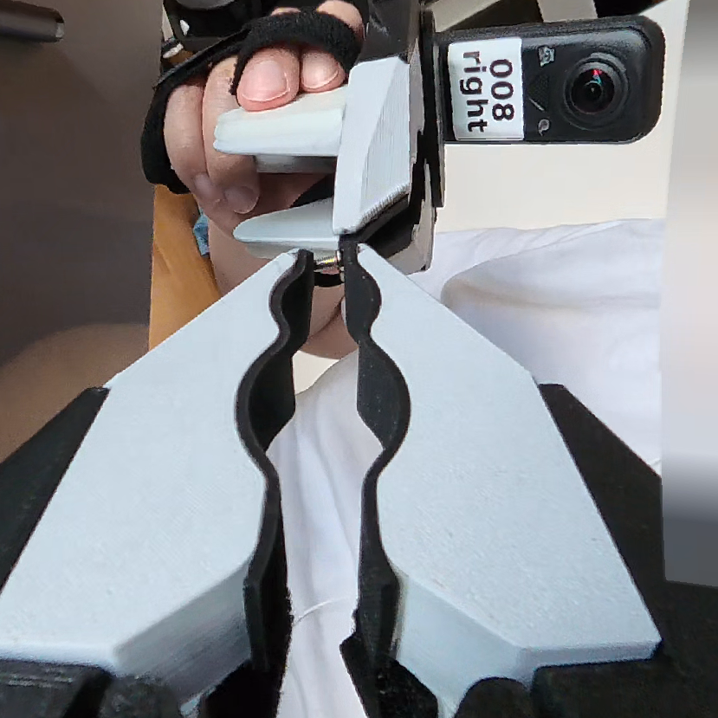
Report the point-to-point distance between pixel <219, 657> and pixel <259, 289>.
(1) 6 centimeters
(2) 13 centimeters
(3) 9 centimeters
(1) 6 centimeters
please estimate depth for pixel <465, 190>
(1) 456 centimeters
(2) 694 centimeters
(3) 300 centimeters
(4) 1056 centimeters
(3) 300 centimeters
I need to know: is pixel <230, 467> nearer the camera than pixel <259, 289> is?
(1) Yes
(2) No
(1) Yes
What distance separates pixel <554, 531> from pixel <230, 467>? A rough figure will do.
4 centimeters
What's the depth of pixel <554, 531> in this frame?
(1) 8 centimeters
(2) 15 centimeters
(1) 8 centimeters
